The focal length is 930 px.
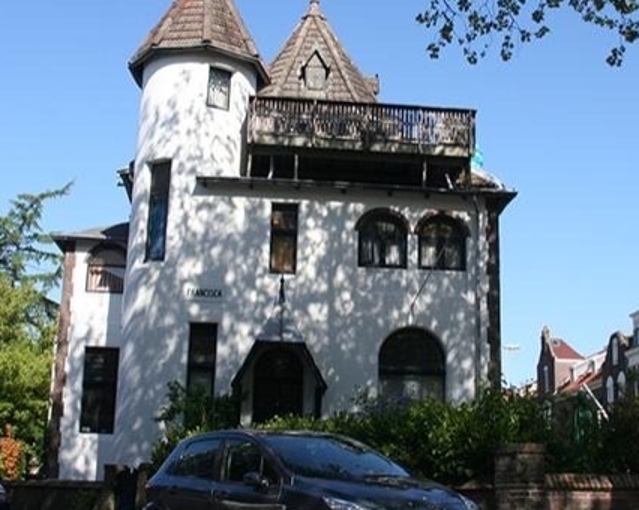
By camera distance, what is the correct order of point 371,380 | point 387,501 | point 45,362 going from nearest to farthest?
point 387,501 < point 371,380 < point 45,362

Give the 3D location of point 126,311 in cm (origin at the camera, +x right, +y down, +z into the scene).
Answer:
(-496, 144, 2412)

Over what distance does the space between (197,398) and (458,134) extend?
9448mm

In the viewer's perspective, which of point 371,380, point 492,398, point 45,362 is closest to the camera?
point 492,398

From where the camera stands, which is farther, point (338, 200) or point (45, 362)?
point (45, 362)

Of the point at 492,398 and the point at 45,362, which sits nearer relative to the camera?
the point at 492,398

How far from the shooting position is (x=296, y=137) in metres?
24.1

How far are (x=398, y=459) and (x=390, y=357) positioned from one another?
10.3m

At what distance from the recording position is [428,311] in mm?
23802

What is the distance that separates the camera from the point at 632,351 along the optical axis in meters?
59.5

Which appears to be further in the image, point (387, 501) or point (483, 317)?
point (483, 317)

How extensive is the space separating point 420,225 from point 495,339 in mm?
3525

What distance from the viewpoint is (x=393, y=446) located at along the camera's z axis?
44.8 feet

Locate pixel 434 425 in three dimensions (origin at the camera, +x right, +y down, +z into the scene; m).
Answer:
(1.66, 2.46, 13.48)

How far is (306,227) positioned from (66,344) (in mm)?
7922

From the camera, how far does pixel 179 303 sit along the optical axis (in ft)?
77.5

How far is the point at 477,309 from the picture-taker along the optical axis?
23.8m

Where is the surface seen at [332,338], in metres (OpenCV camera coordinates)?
(0.33, 2.10, 23.56)

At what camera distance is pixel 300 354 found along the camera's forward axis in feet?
76.4

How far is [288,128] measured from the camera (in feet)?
79.7

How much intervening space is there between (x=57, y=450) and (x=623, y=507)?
18.1 metres

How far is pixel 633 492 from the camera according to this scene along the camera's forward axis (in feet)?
37.5

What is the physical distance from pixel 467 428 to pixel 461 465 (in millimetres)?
524
